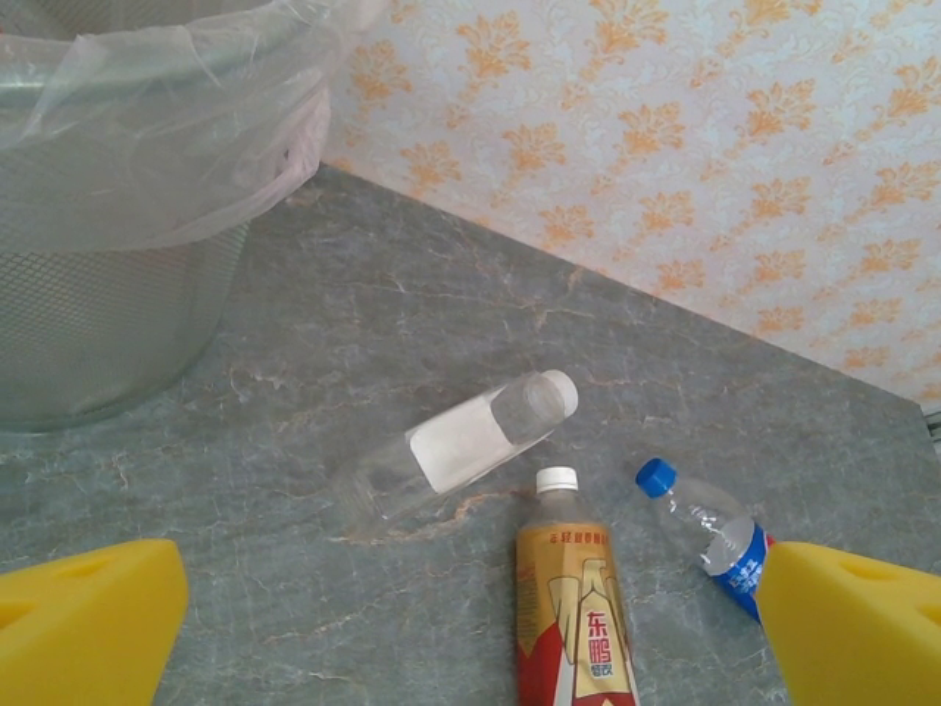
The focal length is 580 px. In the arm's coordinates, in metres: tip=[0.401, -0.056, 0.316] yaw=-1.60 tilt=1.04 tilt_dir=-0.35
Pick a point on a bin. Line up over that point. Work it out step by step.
Bin: at (118, 296)
Where the gripper would land: (234, 645)
Offset right in the picture: about -0.087 m
Offset up in the picture: about 0.122 m
Picture right, in the arm's axes = (cos(yaw), sin(yaw)) = (cos(-1.60), sin(-1.60)) = (-0.029, -1.000)
Picture up, in the arm's axes = (-sin(yaw), cos(yaw)) = (1.000, -0.029)
Move = offset right * picture right + offset up * picture up = -0.087 * (-0.029, -1.000) + 0.122 * (1.000, -0.029) = (0.125, 0.083) m
New position = tip + move = (0.401, -0.056) + (0.125, 0.083) = (0.526, 0.027) m
Distance to move = sqrt(0.125^2 + 0.083^2) = 0.150 m
Lined up to begin with (within 0.02 m)? 0.150 >= 0.02, so no
